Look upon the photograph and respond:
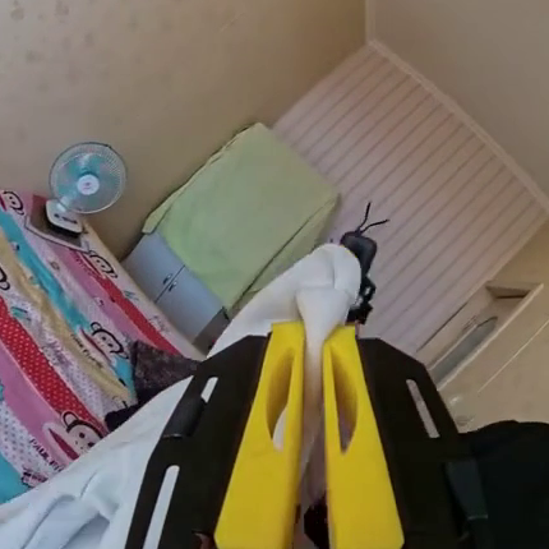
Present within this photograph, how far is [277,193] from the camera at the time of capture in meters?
2.407

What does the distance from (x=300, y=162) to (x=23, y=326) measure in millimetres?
1974

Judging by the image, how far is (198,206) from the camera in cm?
242.3

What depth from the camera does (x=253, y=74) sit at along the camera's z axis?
6.818 ft

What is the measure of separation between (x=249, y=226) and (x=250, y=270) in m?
0.291

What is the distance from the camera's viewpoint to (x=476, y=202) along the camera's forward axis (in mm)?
2380

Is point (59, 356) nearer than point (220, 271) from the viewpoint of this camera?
Yes

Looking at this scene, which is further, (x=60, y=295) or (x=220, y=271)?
(x=220, y=271)

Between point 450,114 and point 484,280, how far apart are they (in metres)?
1.310

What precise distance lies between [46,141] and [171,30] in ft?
2.380

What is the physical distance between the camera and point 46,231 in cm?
140.1

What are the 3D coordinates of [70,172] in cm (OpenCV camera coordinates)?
(-86.5, -45.0, 138.9)

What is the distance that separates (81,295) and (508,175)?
2847 millimetres

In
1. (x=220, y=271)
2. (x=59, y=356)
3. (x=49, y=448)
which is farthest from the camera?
(x=220, y=271)

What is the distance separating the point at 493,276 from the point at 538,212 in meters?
0.651

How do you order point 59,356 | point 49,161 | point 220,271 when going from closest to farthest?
point 59,356
point 49,161
point 220,271

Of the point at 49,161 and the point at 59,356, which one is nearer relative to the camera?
the point at 59,356

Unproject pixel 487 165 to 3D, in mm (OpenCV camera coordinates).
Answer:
(1570, -884, 2369)

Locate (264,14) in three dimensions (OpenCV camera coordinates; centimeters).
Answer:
(-9.2, -141.7, 170.3)

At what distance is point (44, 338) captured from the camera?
38.16 inches

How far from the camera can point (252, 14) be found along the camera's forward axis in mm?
1649

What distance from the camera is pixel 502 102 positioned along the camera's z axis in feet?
6.410

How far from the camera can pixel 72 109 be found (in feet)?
4.515
